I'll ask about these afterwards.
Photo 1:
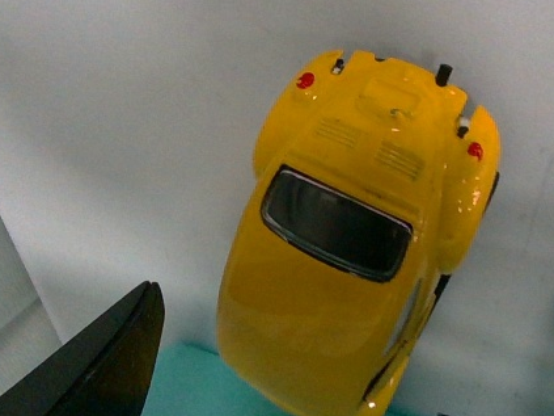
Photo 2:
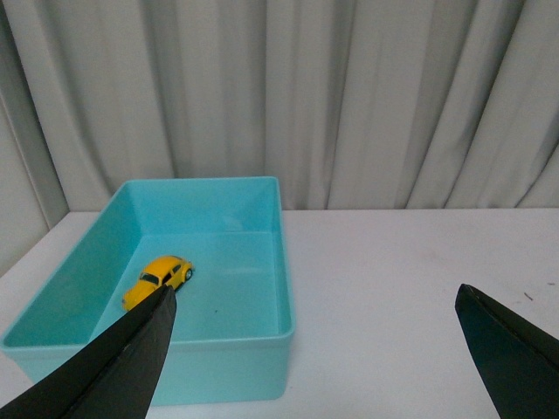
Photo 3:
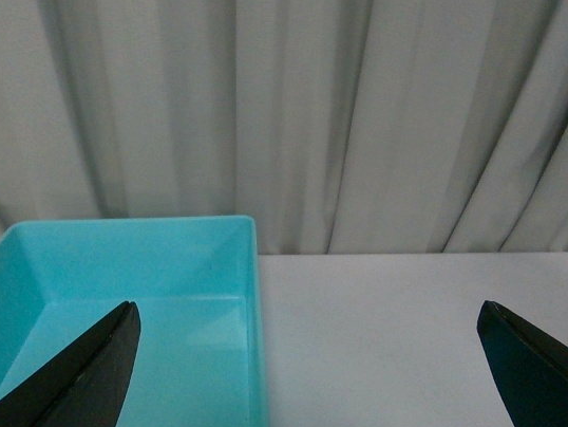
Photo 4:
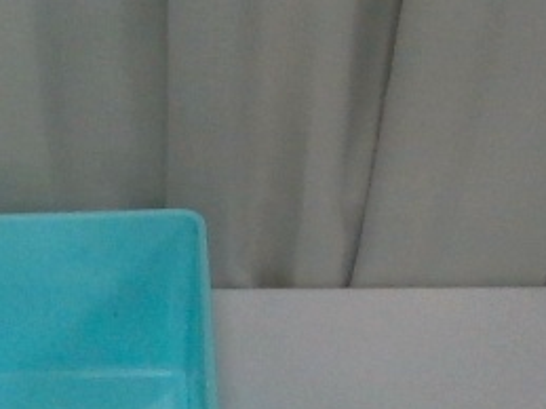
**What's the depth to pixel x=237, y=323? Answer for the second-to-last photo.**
About 434 millimeters

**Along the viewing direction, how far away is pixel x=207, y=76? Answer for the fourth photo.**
About 442 millimeters

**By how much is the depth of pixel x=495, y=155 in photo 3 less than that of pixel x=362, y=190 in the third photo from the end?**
165 millimeters

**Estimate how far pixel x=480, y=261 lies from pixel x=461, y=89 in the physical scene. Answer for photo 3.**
About 240 millimeters

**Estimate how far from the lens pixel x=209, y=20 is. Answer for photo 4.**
About 423 millimeters

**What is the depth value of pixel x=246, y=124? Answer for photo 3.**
About 425 millimeters

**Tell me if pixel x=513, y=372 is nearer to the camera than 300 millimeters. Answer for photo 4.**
No

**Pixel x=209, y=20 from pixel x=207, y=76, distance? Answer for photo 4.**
About 32 millimeters

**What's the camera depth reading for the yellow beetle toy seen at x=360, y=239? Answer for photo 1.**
About 80 millimeters

